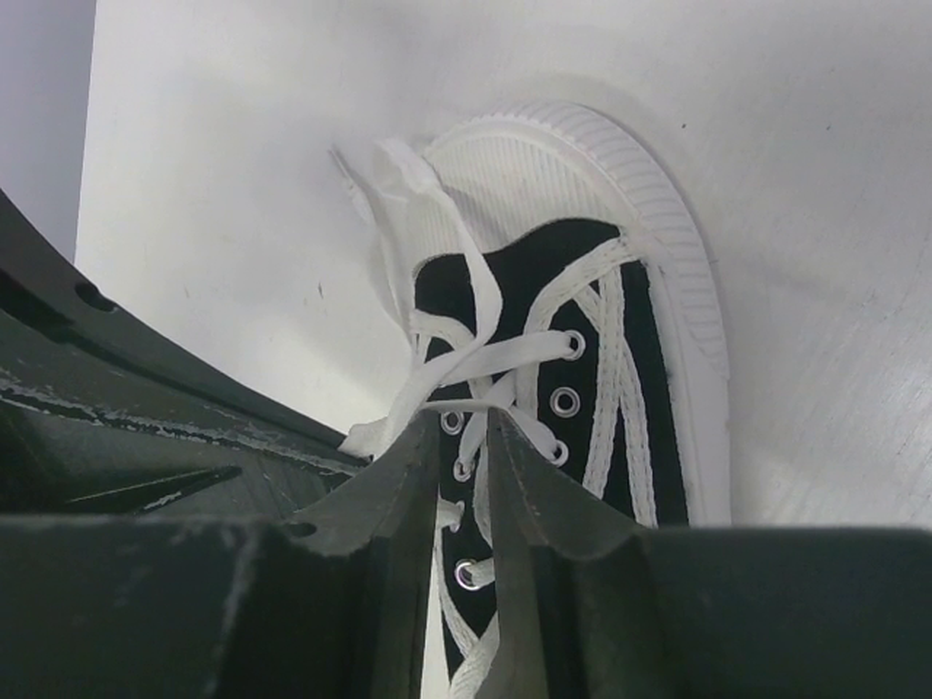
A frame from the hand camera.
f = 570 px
Which horizontal direction in the frame should the gripper slide to get away from the black tongue?
=> left
Would you say the sneaker sits to the left of the gripper?
=> No
Is it true that advancing the gripper 6.7 centimetres would make its fingertips overshoot the black tongue?
=> Yes
